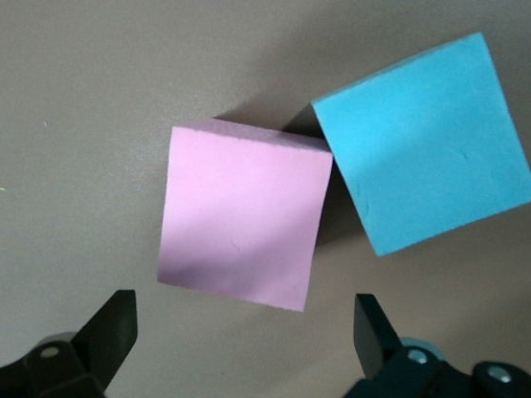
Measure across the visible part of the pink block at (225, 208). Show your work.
True size ≈ 5.8 cm
Endpoints: (165, 196), (319, 227)
Apparent size = √((319 - 165)² + (227 - 196)²) = 157 px
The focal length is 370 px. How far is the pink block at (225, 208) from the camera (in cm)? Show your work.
Distance from the camera = focal length × true size / apparent size = 370 × 5.8 / 157 = 13.7 cm
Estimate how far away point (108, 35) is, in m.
0.186
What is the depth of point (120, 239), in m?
0.208
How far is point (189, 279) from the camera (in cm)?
14.4
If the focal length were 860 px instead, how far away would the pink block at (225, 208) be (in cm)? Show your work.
Distance from the camera = focal length × true size / apparent size = 860 × 5.8 / 157 = 31.8 cm
